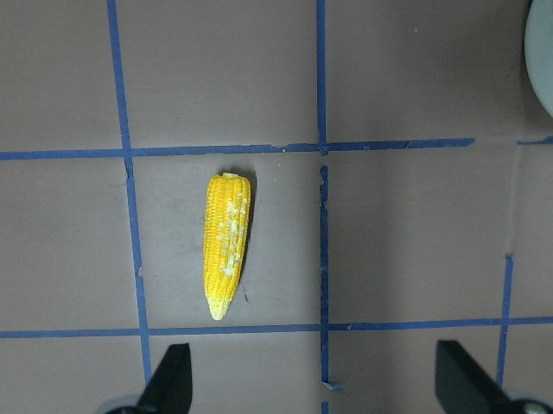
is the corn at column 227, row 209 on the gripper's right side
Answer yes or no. No.
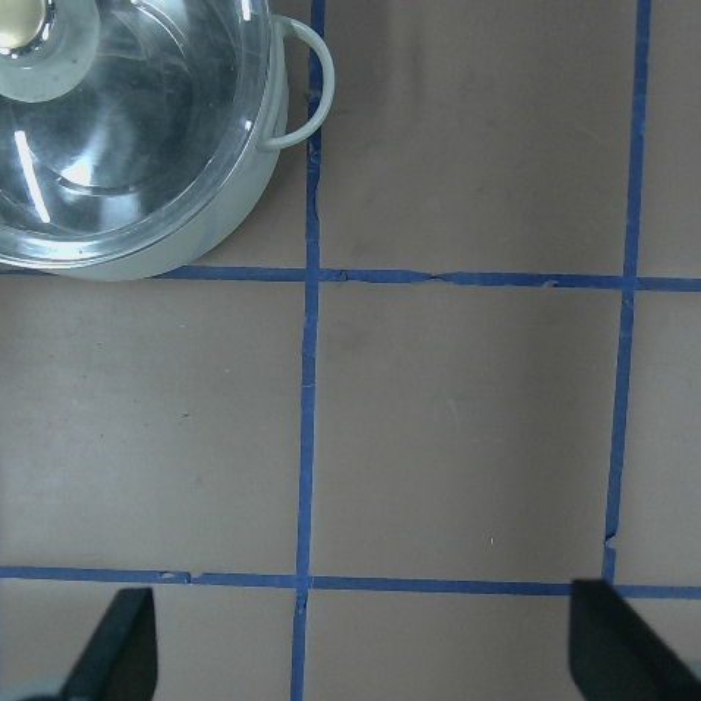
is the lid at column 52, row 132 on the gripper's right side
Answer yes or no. No.
